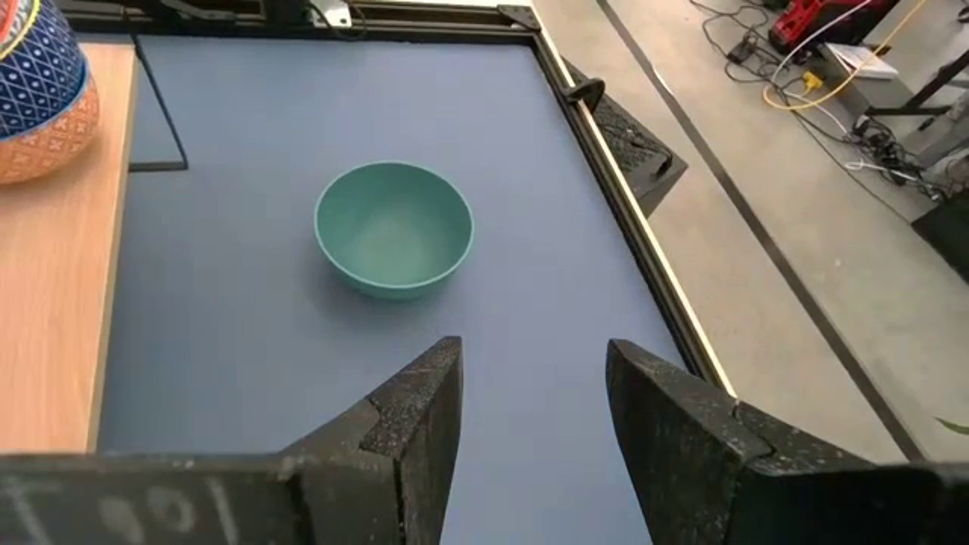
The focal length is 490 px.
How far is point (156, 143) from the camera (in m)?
0.533
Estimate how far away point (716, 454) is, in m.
0.064
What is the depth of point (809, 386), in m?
1.517
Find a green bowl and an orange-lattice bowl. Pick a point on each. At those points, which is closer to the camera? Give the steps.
Green bowl: at (394, 227), depth ≈ 52.9 cm
Orange-lattice bowl: at (61, 140), depth ≈ 29.6 cm
Depths: 29.6 < 52.9
Closer to the camera: orange-lattice bowl
